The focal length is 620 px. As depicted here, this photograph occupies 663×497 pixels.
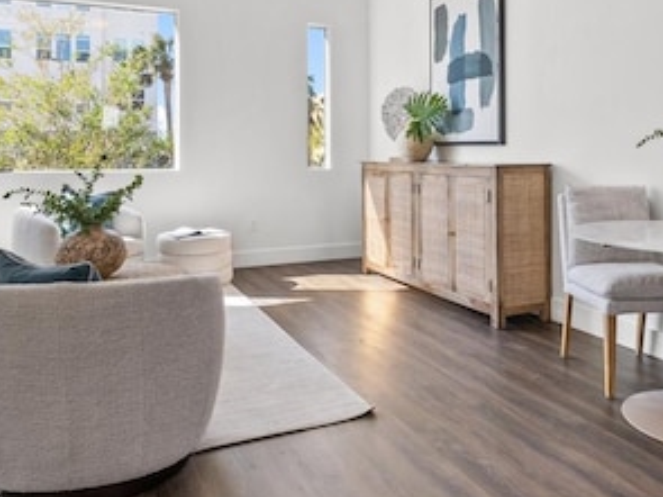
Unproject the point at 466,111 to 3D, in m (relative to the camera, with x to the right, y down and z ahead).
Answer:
(1.06, -1.08, 4.62)

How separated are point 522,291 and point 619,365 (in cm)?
83

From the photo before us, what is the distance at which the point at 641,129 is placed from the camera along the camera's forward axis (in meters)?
3.11

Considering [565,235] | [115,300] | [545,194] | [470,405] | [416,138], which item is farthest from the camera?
[416,138]

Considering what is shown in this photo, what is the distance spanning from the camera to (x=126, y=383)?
189 cm

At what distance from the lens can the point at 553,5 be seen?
11.8ft

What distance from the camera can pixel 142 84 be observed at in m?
5.50

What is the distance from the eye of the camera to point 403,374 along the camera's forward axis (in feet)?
10.1

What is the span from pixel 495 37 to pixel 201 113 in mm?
2775

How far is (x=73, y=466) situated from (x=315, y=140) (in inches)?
179

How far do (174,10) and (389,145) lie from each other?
2.30 metres

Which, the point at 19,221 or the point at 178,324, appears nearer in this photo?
the point at 178,324

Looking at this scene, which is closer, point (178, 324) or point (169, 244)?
point (178, 324)

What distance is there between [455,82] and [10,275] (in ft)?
11.9

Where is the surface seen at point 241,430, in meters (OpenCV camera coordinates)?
(-0.33, 0.68, 2.54)

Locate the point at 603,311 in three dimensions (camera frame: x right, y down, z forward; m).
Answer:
(1.23, 0.28, 2.74)

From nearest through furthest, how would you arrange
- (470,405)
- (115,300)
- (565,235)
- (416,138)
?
(115,300)
(470,405)
(565,235)
(416,138)

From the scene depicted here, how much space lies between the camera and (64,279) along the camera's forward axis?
1.91 meters

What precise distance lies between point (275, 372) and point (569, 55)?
8.18ft

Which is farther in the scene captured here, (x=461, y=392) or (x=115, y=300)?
(x=461, y=392)

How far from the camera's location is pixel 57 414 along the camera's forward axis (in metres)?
1.88

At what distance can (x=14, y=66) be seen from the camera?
16.9 ft

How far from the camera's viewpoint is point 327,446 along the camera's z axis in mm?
2403
